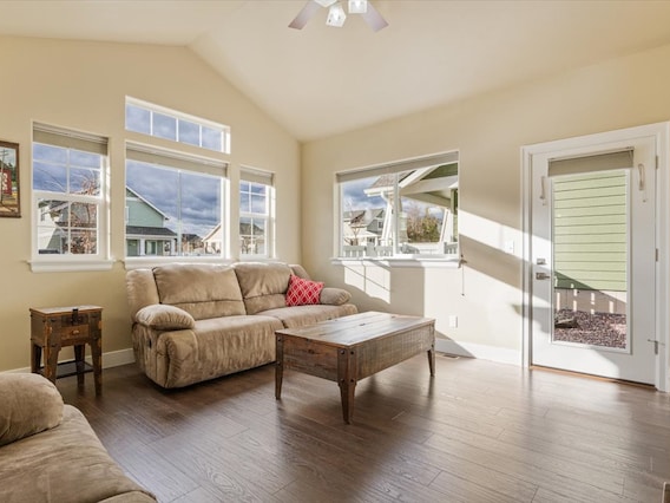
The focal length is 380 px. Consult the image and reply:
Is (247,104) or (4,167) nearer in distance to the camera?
(4,167)

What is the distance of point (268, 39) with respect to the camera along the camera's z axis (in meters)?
3.87

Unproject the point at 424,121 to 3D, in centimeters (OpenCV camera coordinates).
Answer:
(104, -152, 435)

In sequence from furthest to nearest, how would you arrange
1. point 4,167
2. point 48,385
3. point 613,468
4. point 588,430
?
point 4,167, point 588,430, point 613,468, point 48,385

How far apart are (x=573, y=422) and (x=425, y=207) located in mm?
2690

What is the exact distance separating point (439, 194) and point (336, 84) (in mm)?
1724

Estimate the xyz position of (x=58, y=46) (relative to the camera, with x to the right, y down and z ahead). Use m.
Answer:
(-2.44, -1.80, 3.38)

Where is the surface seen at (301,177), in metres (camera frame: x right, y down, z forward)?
(-0.50, -1.11, 5.67)

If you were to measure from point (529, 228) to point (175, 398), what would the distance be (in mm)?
3468

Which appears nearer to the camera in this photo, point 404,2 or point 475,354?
point 404,2

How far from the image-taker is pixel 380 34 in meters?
3.52

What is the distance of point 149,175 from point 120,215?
0.60 m

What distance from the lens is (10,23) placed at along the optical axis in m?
2.97

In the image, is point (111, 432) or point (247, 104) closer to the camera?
point (111, 432)

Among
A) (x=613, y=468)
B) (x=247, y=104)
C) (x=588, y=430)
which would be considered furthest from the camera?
(x=247, y=104)

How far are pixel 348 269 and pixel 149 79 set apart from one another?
3154mm

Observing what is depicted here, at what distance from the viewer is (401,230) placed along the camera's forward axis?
4.68 meters

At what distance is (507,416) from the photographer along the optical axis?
2509mm

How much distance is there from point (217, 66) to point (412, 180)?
268cm

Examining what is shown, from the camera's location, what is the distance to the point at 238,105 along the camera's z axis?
4811mm

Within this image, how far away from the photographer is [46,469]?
110 cm

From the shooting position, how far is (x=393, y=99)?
427cm

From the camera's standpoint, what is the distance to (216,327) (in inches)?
130
